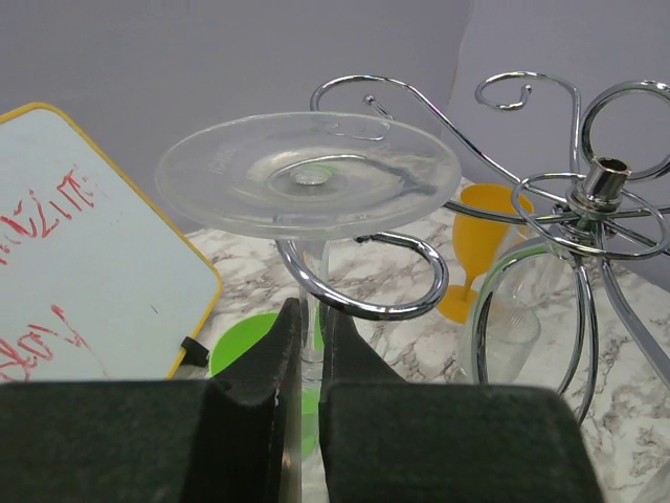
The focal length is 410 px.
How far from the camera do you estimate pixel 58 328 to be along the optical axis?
35.2 centimetres

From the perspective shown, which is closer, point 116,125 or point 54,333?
point 54,333

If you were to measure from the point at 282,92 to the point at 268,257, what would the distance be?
10.00 inches

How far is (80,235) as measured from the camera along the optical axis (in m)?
0.396

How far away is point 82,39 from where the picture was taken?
44.7 centimetres

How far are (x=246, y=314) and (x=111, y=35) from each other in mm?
362

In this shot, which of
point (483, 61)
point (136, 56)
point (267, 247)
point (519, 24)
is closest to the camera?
point (136, 56)

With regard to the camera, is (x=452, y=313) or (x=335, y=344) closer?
(x=335, y=344)

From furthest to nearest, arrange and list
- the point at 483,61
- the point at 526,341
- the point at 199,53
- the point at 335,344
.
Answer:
the point at 483,61
the point at 199,53
the point at 526,341
the point at 335,344

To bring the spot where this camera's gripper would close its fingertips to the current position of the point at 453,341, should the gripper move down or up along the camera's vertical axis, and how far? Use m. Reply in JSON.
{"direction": "down", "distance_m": 0.088}

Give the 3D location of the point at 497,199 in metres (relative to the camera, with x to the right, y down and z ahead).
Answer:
(0.194, -0.069, 0.498)

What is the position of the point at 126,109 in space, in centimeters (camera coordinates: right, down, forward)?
(-26.8, -18.5, 51.3)

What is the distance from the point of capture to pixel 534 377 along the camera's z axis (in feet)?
1.586

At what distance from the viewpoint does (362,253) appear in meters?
0.646

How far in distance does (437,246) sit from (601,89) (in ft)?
1.172

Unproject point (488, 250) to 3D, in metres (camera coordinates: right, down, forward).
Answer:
(0.173, -0.007, 0.473)

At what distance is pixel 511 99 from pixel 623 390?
540 mm

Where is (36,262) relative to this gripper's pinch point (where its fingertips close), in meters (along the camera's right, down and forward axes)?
(-0.258, -0.014, 0.206)

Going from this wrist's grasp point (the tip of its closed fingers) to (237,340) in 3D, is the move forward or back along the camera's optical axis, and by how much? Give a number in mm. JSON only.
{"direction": "forward", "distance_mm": 154}

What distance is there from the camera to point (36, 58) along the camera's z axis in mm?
434

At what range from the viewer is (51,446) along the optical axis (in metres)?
0.031

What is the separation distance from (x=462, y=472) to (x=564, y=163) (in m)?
0.823

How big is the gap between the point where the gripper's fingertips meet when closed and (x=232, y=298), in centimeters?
42.8

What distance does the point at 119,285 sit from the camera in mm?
413

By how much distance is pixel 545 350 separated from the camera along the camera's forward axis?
1.694 feet

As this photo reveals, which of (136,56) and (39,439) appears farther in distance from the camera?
(136,56)

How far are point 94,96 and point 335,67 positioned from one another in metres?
0.356
